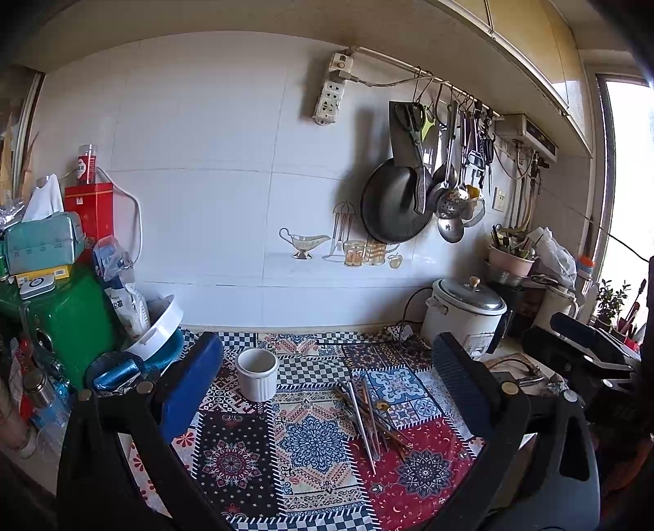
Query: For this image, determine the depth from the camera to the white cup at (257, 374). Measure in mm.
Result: 439 mm.
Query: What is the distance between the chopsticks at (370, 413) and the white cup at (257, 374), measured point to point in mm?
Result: 248 mm.
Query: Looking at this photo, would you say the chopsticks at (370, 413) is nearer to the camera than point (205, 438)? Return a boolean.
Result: False
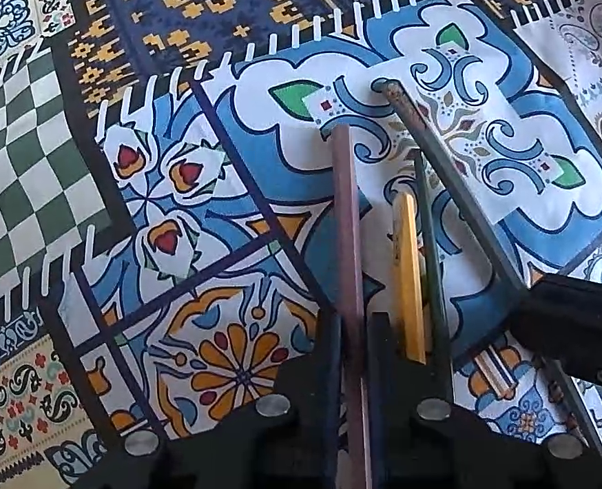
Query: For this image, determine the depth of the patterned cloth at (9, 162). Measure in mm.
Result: 131 mm.
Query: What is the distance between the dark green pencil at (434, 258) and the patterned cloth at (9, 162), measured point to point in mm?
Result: 158 mm.
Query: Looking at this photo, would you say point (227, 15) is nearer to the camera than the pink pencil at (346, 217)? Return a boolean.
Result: False
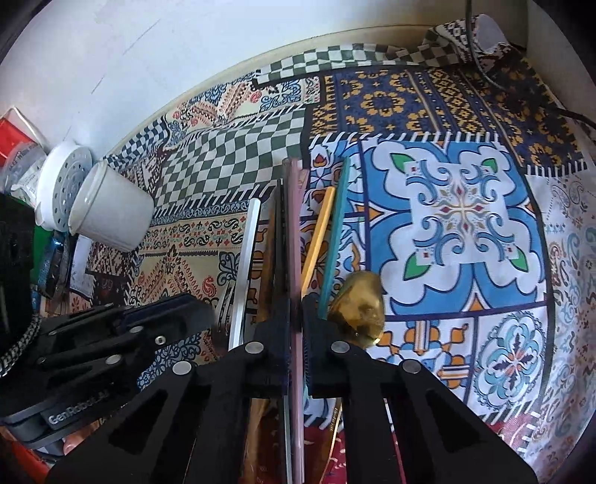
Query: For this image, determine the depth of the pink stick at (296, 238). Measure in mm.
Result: 133 mm.
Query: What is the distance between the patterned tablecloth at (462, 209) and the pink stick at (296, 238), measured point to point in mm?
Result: 110 mm.
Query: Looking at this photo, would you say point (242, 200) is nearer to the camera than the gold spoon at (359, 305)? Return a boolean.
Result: False
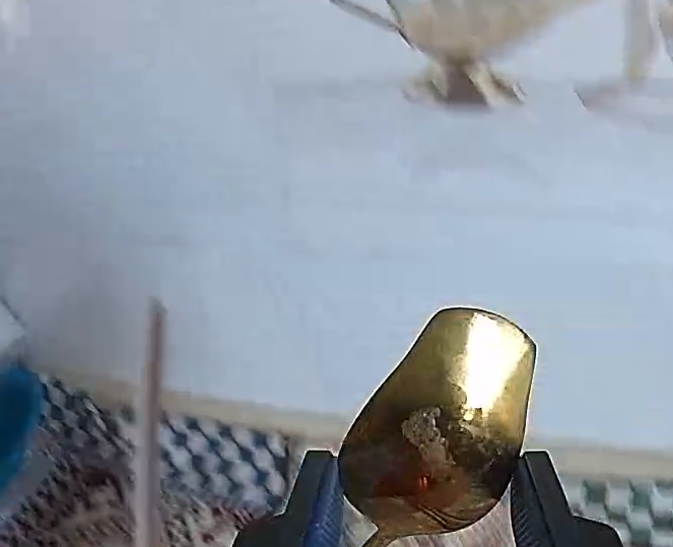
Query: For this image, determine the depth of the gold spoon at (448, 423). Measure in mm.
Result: 119 mm.
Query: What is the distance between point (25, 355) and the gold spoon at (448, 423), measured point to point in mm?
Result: 504 mm.
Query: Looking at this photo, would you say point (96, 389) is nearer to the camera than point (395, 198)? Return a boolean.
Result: False
